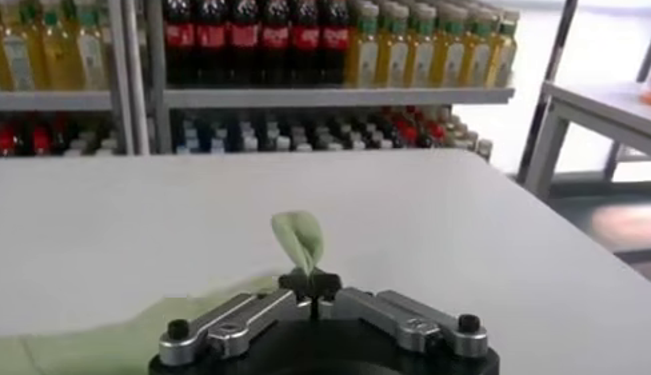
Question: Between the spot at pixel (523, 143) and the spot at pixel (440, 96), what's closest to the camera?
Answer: The spot at pixel (440, 96)

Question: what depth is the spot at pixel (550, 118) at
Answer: Approx. 103.4 cm

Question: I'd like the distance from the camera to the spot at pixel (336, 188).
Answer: Approx. 46.4 cm

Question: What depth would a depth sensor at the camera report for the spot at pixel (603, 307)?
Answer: Approx. 32.9 cm

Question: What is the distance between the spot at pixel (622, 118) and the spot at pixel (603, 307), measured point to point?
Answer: Approx. 65.1 cm

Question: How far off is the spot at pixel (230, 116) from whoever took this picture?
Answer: Approx. 124.9 cm

